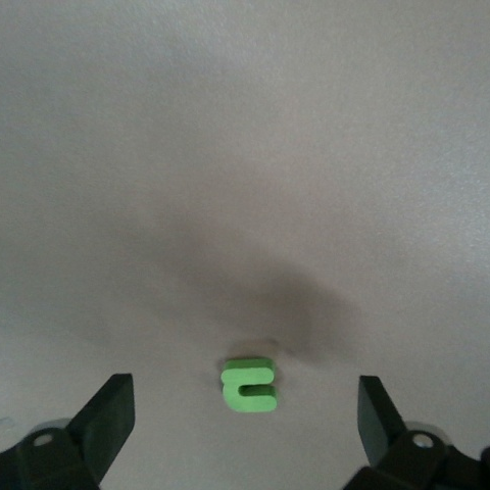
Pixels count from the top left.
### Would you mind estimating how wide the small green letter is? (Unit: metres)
0.021

